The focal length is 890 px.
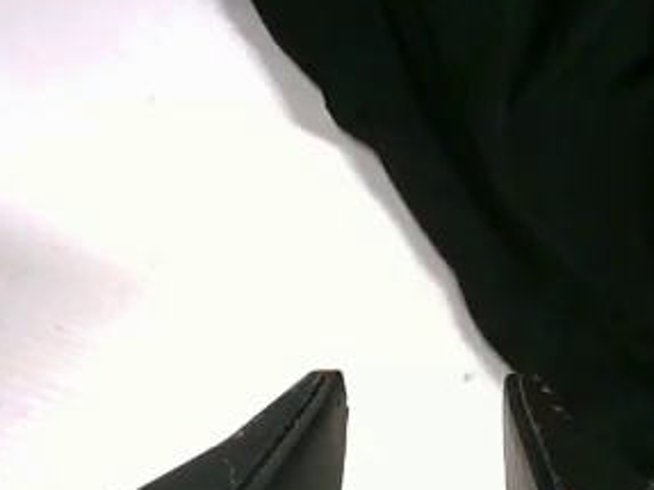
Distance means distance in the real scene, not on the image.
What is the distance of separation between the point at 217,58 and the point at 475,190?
3.32 inches

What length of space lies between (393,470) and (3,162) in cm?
15.6

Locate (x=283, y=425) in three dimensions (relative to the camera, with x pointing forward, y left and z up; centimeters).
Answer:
(11.7, 0.5, -2.4)

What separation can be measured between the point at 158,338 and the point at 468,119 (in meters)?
0.112

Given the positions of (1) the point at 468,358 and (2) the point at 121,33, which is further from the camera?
(1) the point at 468,358

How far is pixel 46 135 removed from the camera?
0.831 ft

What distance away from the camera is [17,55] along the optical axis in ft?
0.811

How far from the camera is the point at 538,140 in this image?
10.70 inches

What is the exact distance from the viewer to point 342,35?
257 millimetres

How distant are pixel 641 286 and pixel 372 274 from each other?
0.090m

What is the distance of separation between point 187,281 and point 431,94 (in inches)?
3.57

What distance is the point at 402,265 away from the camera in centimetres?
29.0

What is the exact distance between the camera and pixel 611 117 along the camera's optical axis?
0.282 m

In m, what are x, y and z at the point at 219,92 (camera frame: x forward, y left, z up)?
(0.263, 0.029, 0.043)

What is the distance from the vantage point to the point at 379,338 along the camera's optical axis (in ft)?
0.963

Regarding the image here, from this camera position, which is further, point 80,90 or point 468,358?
point 468,358

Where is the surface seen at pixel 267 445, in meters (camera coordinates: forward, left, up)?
(0.109, 0.007, -0.024)

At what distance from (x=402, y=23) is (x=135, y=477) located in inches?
6.23

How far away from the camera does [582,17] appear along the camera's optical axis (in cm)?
26.7

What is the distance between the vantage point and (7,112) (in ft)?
0.819
